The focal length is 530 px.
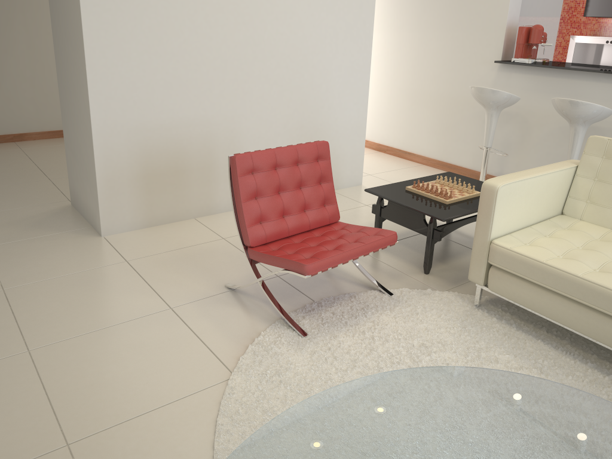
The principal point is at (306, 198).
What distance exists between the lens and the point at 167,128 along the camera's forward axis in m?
3.81

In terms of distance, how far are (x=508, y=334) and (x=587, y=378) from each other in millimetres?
416

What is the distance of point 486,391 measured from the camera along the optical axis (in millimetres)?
1683

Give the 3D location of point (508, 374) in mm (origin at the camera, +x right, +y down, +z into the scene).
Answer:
(679, 590, 1772)

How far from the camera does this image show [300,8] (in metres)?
4.20

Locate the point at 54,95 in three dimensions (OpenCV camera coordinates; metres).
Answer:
(-3.07, -1.26, 6.46)

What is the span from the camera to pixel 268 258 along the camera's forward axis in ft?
8.98

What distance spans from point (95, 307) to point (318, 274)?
51.2 inches

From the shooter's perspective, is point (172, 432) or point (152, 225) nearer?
point (172, 432)

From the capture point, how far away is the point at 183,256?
3493 mm

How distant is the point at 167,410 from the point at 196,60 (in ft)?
8.21

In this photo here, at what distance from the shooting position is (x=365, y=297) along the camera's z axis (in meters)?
3.05

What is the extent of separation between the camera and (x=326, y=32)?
4.42 metres

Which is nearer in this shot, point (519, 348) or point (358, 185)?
point (519, 348)

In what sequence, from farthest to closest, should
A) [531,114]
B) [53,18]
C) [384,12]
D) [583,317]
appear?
1. [384,12]
2. [531,114]
3. [53,18]
4. [583,317]

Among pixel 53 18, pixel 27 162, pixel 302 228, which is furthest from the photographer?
pixel 27 162

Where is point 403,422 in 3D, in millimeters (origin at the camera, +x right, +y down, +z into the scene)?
(285, 652, 1541)

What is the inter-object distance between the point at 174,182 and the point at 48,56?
11.5 feet

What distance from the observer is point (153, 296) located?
2980 millimetres

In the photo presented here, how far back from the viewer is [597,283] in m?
2.37

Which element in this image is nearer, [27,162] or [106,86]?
[106,86]

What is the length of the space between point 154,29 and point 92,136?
2.72ft

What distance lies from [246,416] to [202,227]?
206cm
